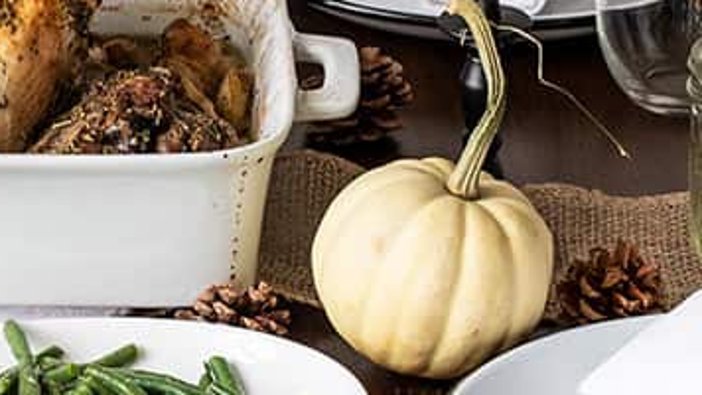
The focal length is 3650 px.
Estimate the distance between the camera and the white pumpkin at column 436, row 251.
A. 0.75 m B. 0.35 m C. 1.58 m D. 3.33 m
C
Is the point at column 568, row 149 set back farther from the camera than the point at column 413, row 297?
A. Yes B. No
A
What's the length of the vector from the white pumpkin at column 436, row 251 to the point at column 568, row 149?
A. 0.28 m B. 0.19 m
A
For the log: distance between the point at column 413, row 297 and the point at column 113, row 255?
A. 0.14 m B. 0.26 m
A
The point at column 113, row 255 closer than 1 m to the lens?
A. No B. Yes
A
